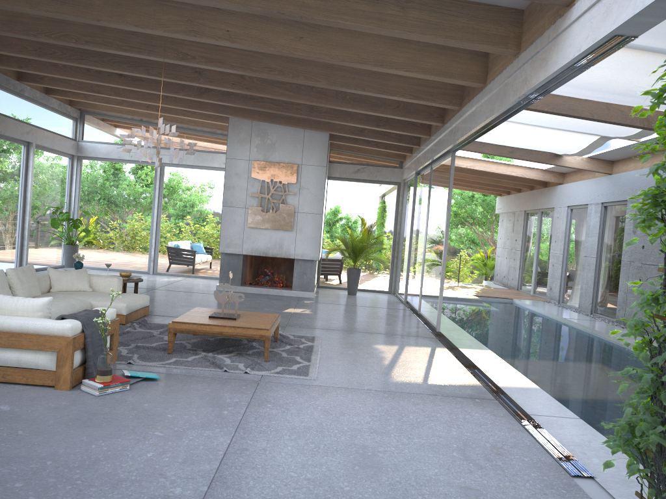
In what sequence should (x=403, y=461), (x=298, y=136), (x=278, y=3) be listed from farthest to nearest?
(x=298, y=136)
(x=278, y=3)
(x=403, y=461)

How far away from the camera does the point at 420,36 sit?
5.18 m

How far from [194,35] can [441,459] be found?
503 cm

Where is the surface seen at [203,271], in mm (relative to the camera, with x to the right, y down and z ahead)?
(-3105, 540, 13873)

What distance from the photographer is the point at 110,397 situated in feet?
14.4

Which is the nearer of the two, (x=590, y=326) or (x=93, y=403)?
(x=93, y=403)

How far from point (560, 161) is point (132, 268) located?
33.2 ft

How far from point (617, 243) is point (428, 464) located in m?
9.99

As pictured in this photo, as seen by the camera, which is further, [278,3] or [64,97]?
[64,97]

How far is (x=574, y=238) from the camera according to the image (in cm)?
1407

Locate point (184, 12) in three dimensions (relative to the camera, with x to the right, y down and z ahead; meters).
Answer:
(-1.62, -2.60, 6.31)

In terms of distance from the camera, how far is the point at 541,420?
4.72m

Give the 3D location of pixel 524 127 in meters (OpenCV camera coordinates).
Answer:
(3.47, -2.22, 10.44)

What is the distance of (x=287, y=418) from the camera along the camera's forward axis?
425cm

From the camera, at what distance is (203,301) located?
393 inches

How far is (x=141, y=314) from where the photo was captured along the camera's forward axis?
7.83 meters

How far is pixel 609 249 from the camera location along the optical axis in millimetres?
12256

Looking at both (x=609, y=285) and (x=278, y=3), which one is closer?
(x=278, y=3)

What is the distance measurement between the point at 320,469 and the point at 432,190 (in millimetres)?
7452

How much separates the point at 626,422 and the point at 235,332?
391cm

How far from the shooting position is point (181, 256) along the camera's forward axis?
45.5ft

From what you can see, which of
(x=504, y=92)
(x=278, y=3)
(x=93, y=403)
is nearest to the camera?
(x=93, y=403)

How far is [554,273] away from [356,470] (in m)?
12.8
